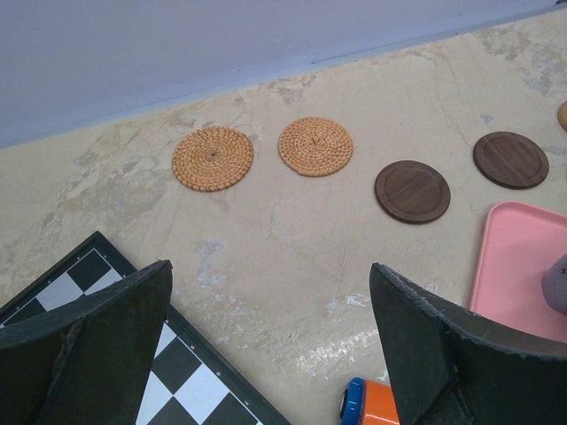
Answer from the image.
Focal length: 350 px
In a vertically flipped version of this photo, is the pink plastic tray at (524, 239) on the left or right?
right
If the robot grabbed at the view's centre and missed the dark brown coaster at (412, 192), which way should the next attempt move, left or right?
right
